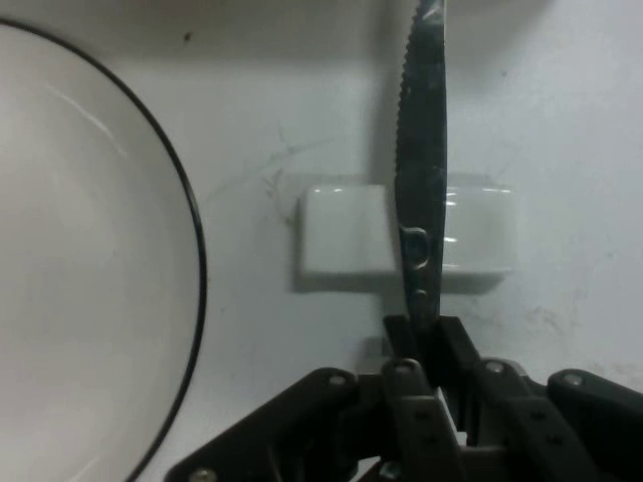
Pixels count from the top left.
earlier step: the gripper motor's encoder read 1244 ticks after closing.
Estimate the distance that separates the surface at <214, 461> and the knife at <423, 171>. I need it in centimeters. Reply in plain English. Around 10.9 centimeters.
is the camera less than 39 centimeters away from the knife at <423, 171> yep
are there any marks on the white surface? yes, it has some faint grey smudges and scuffs and a small dark speck.
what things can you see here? there's a knife held in a black gripper, a white dish with a dark rim, and a small white block-like piece on a white surface.
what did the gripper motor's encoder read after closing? it read 1244 ticks.
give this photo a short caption robot gripper holding a knife over a white table
